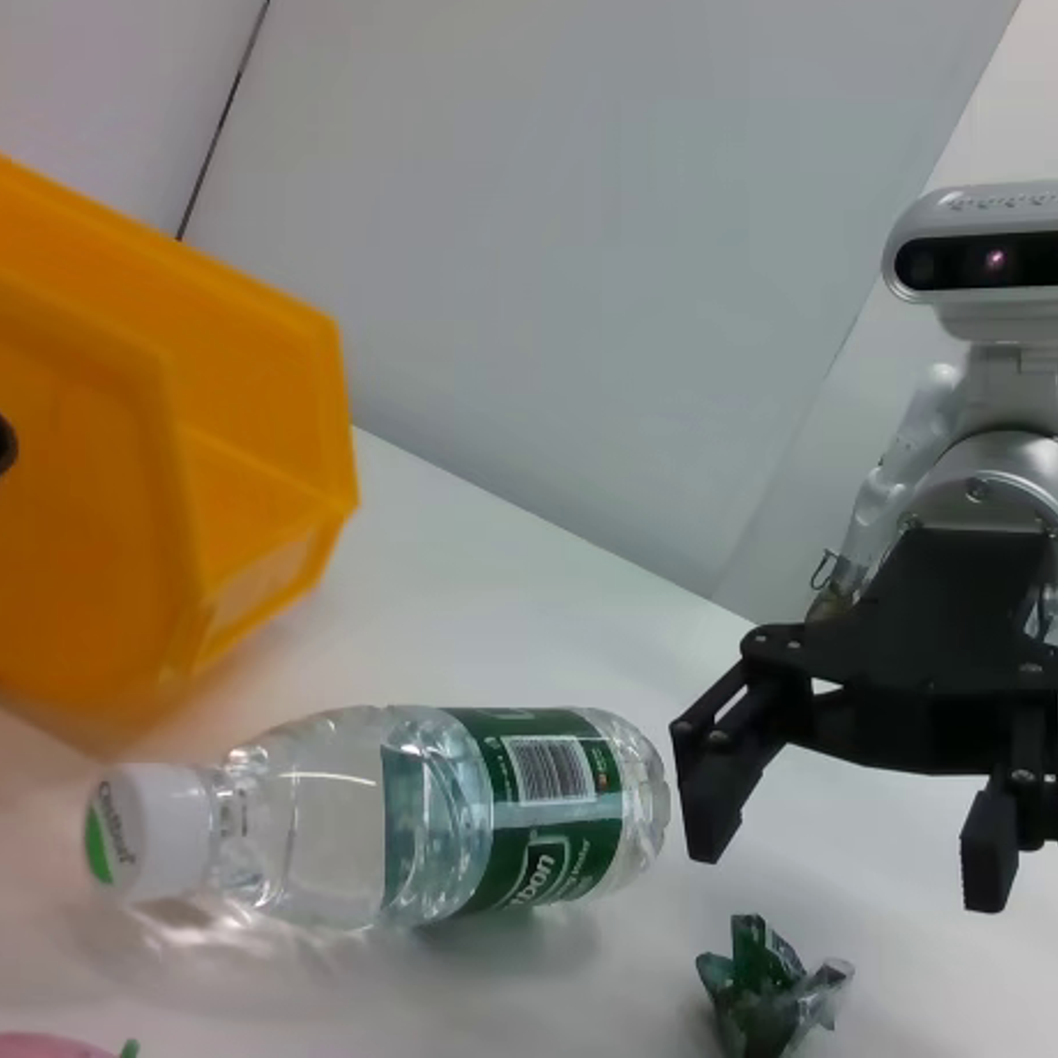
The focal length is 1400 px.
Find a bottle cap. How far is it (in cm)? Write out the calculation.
Position in the image: (153, 814)
Edges: (150, 764), (150, 900)
Size in pixels = 900 − 764 = 136 px
Physical size ≈ 3.1 cm
Distance = focal length × physical size ÷ size in pixels = 1400 × 3.1 ÷ 136 = 31.9 cm
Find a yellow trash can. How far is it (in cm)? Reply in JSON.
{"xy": [178, 492], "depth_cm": 39.1}
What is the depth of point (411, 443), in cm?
88.3
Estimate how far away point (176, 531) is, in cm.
39.4
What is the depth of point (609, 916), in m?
0.462
